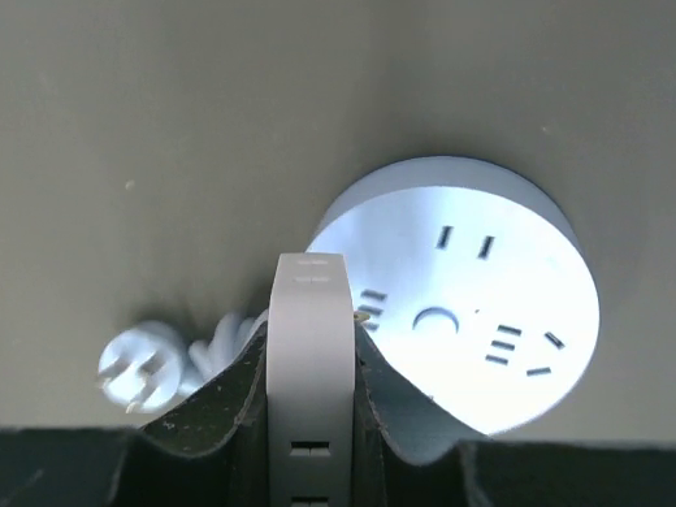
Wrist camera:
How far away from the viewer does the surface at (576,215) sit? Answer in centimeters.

17cm

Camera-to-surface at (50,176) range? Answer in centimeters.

21cm

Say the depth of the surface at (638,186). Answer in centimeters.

17cm

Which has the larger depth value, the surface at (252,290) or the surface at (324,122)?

The surface at (252,290)

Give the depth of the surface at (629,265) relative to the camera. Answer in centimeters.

18cm

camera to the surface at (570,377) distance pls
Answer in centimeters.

16cm

